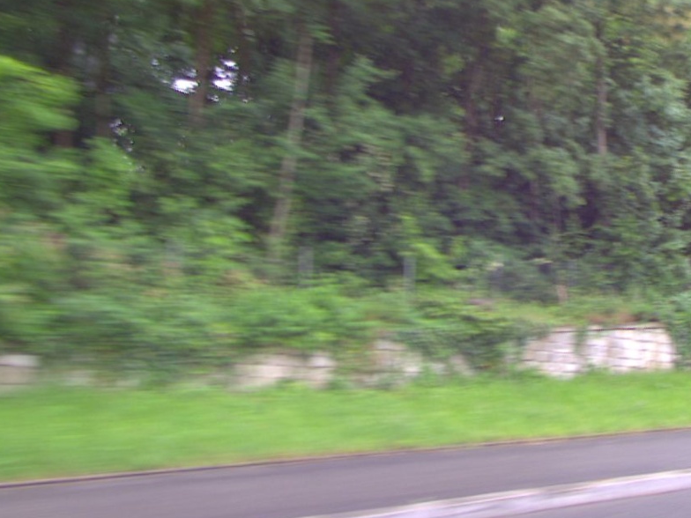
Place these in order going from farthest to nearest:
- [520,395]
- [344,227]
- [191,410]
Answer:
[344,227], [520,395], [191,410]

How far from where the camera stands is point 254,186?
17731mm

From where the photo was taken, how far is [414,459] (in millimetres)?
8912

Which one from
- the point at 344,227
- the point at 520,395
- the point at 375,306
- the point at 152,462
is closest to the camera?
the point at 152,462

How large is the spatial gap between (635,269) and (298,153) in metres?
8.83

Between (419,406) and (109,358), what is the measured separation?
406 centimetres

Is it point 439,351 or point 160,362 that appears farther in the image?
point 439,351

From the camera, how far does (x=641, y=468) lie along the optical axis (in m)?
8.45

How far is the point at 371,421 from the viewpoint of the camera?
407 inches

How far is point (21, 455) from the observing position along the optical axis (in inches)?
313

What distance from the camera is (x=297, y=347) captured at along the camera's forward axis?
13223mm

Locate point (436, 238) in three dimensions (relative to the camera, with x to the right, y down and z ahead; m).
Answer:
(1.89, -0.41, 17.81)

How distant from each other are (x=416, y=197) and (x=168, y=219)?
4.93 m

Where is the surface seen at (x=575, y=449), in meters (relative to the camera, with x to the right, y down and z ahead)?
(2.63, 2.08, 9.65)

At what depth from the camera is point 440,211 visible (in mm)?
18913

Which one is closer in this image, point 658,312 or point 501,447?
point 501,447

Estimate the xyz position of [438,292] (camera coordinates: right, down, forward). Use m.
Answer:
(1.66, 0.57, 15.29)

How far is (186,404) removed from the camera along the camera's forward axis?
1085 centimetres

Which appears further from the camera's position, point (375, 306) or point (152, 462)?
point (375, 306)

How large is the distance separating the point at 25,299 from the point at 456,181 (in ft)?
40.2

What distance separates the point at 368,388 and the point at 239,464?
497cm

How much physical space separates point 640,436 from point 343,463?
14.1 feet

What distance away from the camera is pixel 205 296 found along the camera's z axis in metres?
13.2
